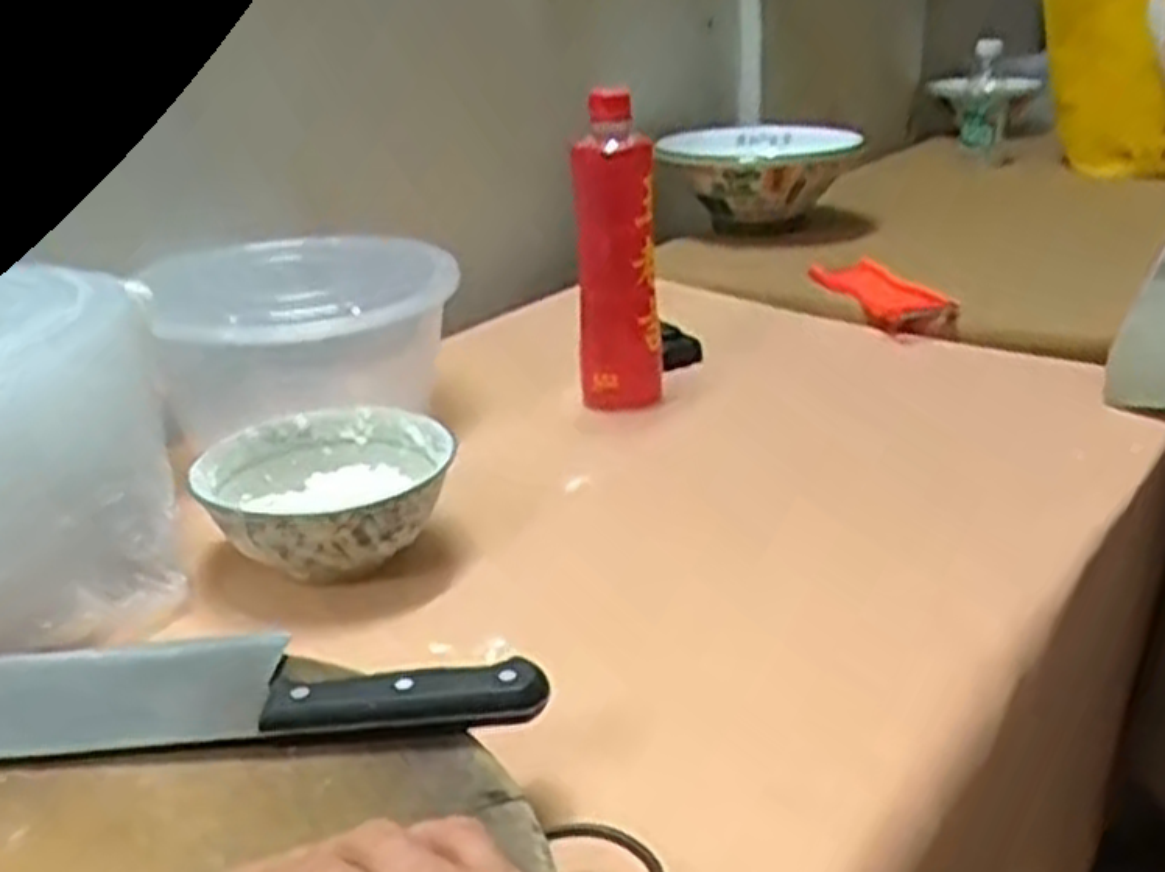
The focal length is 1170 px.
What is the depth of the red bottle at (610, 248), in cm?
86.5
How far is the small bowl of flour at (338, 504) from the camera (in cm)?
68.6
